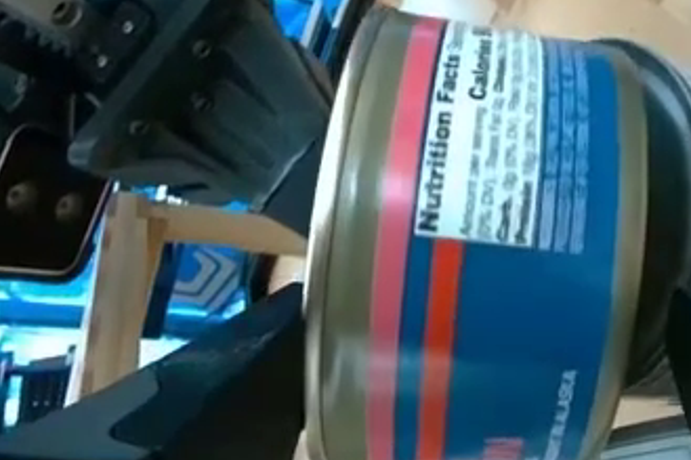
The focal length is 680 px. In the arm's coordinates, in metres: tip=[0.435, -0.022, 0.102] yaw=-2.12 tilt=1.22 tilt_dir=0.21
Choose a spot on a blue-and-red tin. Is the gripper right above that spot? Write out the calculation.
Blue-and-red tin: at (475, 259)
Where the gripper would land: (501, 309)
Offset right in the image ~ 0.012 m (measured in the arm's xy plane; from this camera angle, the point appears left of the landing spot)
Offset up in the image ~ 0.003 m
Image right, in the arm's axes = (cos(yaw), sin(yaw)) = (cos(-2.12), sin(-2.12)) = (-0.522, -0.853)
Image up, in the arm's axes = (-sin(yaw), cos(yaw)) = (0.853, -0.522)
Move = offset right * image right + offset up * image up = 0.012 * (-0.522, -0.853) + 0.003 * (0.853, -0.522) = (-0.004, -0.012) m
Target = tip + move = (0.435, -0.022) + (-0.004, -0.012) = (0.431, -0.034) m
Distance to move = sqrt((-0.004)**2 + (-0.012)**2) = 0.013 m
Lined up (within 0.02 m)? 0.013 < 0.02, so yes
